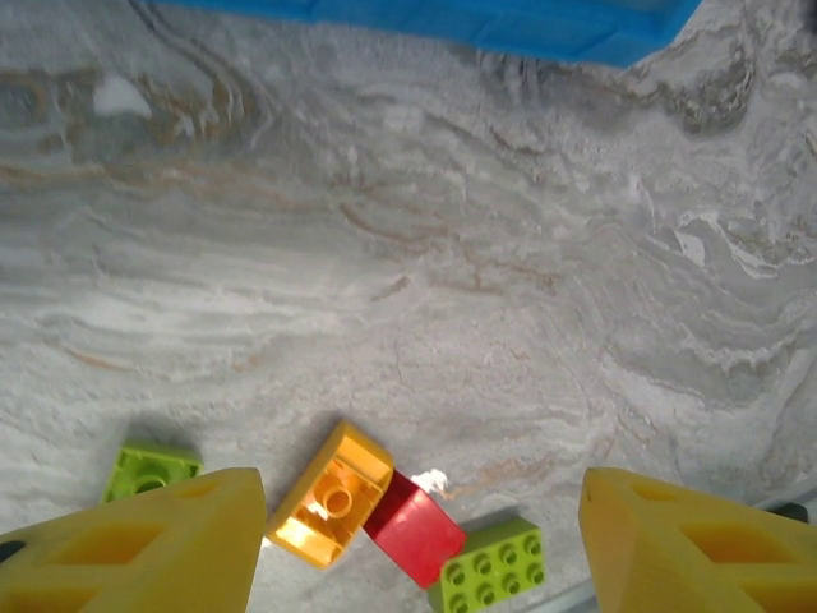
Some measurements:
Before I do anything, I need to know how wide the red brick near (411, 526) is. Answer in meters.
Looks like 0.042 m.
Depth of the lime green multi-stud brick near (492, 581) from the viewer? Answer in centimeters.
26.1 cm or so.
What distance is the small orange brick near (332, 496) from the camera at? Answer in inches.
The camera is 9.0 in from the small orange brick near (332, 496).
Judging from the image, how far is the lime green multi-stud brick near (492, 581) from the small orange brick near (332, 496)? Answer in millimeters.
Around 102 mm.
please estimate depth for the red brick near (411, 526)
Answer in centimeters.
Roughly 23.0 cm.
